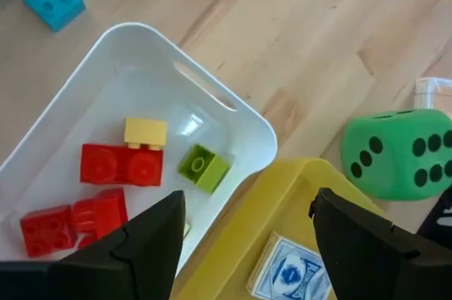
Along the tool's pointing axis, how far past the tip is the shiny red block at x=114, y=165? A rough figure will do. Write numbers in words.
Ten centimetres
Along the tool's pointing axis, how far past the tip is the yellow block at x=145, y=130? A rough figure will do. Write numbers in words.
Twelve centimetres
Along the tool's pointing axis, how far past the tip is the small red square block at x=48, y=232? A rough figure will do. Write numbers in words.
Nine centimetres
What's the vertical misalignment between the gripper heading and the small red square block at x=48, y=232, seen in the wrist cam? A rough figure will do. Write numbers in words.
Down by eight centimetres
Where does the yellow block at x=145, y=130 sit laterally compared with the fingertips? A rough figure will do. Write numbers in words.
Left by seven centimetres
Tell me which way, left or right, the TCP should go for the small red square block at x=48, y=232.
Left
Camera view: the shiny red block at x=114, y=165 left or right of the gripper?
Left
